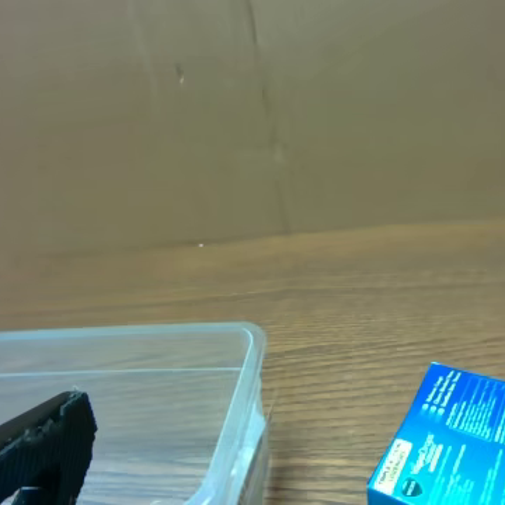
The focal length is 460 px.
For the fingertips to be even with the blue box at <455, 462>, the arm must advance 4.3 inches.
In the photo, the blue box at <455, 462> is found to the right of the gripper.
